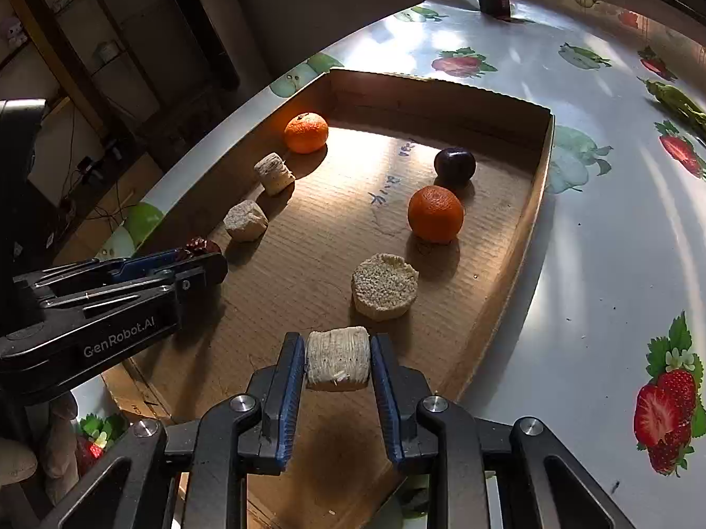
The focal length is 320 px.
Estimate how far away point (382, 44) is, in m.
0.348
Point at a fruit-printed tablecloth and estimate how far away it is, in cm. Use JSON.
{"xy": [601, 237], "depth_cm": 15.1}
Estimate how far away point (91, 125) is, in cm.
133.8
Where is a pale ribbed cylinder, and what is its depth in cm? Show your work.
Location: (338, 358)
Edge pixels: (338, 328), (338, 392)
Size in pixels = 392 − 328 = 64 px
Actual size ≈ 2.4 cm
Depth = focal length × actual size ÷ size in pixels = 320 × 2.4 ÷ 64 = 12.0 cm
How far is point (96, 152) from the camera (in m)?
1.444
